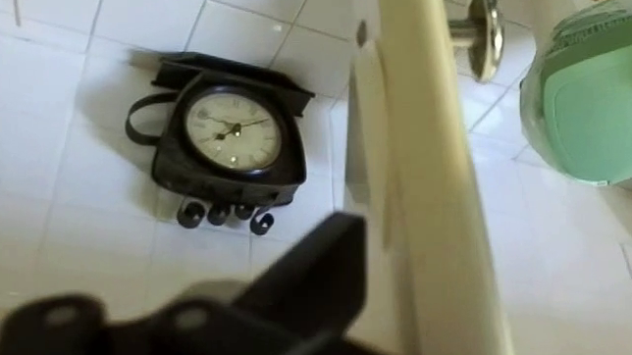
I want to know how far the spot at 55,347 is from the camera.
10.2 cm

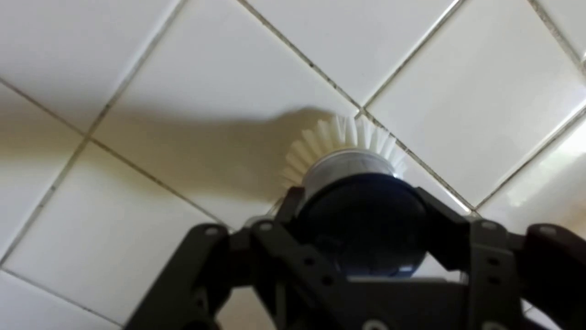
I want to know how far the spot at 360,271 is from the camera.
13.9 cm

